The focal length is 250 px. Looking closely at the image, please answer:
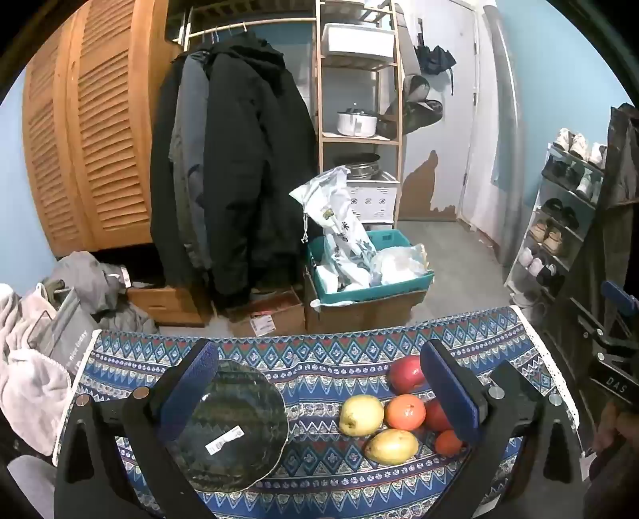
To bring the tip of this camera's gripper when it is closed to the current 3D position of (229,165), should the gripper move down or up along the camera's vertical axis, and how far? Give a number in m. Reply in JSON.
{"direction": "up", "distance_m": 0.283}

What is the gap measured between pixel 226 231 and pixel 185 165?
0.205m

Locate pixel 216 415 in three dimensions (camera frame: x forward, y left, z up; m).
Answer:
(0.350, 0.178, -0.258)

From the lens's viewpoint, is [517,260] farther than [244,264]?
Yes

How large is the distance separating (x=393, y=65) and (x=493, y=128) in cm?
121.5

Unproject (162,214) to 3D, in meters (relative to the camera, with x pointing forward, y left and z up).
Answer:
(0.573, 0.433, 0.153)

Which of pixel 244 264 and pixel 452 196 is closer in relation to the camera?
pixel 244 264

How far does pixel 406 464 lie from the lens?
275 millimetres

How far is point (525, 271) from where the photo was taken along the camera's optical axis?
100.5 centimetres

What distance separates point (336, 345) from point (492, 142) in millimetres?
1832

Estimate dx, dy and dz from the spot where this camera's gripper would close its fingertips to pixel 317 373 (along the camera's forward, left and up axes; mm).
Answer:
(267, 1, -145)

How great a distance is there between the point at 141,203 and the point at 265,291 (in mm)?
569

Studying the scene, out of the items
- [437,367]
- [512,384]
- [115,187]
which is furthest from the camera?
[115,187]

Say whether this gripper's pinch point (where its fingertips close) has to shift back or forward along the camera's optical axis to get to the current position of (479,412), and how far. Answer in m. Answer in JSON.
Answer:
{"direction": "back", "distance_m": 0.074}

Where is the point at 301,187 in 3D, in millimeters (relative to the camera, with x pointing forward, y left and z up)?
(575, 40, 199)

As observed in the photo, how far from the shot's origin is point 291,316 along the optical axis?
2.781 ft

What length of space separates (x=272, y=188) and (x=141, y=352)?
52.7 centimetres

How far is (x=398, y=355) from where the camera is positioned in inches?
17.61

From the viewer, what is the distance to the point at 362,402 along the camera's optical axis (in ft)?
1.036

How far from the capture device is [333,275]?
72.5 centimetres

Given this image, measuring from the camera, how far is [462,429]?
6.2cm

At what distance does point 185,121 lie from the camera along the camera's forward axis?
0.466 meters

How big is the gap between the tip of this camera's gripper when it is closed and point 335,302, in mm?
514

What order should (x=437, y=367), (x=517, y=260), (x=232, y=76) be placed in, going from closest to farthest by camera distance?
(x=437, y=367), (x=232, y=76), (x=517, y=260)

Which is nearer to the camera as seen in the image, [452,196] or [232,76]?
[232,76]

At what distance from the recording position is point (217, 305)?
95.4 centimetres

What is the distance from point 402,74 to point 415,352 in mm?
885
